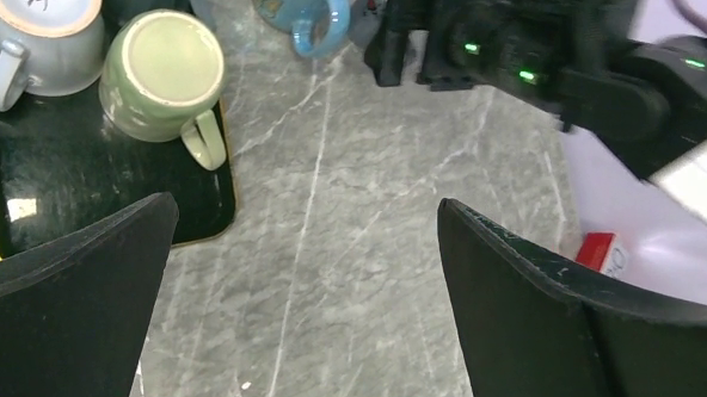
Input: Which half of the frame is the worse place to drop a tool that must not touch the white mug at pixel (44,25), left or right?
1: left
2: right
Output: 1
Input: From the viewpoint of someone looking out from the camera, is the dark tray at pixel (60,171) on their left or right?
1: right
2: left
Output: 2
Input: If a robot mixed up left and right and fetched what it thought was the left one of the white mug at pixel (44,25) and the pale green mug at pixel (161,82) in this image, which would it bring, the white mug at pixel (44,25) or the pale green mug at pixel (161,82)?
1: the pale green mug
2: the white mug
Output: 1
